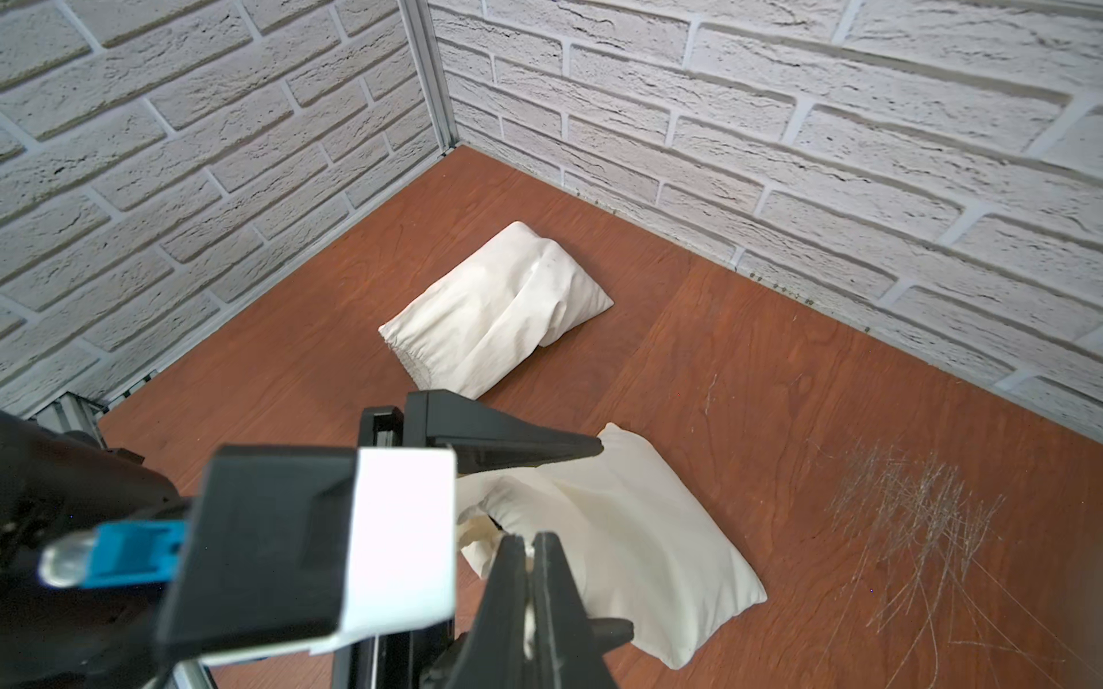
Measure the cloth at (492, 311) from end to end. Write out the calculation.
True size: about 24.5 cm
Opposite edges: (408, 371), (571, 257)
Apparent size = sqrt((571 - 408)^2 + (371 - 257)^2) = 199 px
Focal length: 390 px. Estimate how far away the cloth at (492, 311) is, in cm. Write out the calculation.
Distance = focal length * true size / apparent size = 390 * 24.5 / 199 = 48.0 cm
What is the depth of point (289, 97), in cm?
58.3
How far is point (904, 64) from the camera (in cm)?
34.2
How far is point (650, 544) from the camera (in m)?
0.321
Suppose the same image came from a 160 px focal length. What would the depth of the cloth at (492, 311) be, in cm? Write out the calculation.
Distance = focal length * true size / apparent size = 160 * 24.5 / 199 = 19.7 cm
